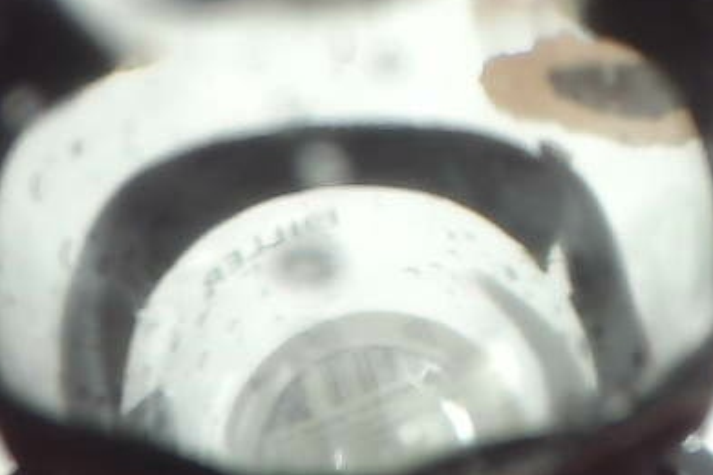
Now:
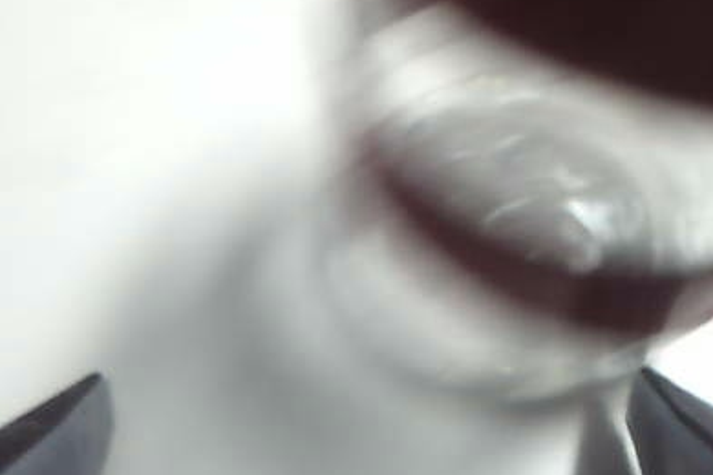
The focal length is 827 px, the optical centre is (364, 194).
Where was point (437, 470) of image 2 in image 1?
out of view
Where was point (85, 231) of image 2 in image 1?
out of view
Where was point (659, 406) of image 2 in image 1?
on the gripper
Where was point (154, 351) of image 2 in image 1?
out of view
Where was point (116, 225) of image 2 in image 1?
out of view
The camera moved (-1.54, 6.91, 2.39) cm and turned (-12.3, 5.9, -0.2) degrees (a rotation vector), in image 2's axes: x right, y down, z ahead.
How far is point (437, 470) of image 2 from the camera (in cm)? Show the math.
Same point in image 1: out of view, so can't triangulate
Depth ≈ 11.8 cm
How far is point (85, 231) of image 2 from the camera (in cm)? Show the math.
Same point in image 1: out of view, so can't triangulate
Depth ≈ 13.5 cm
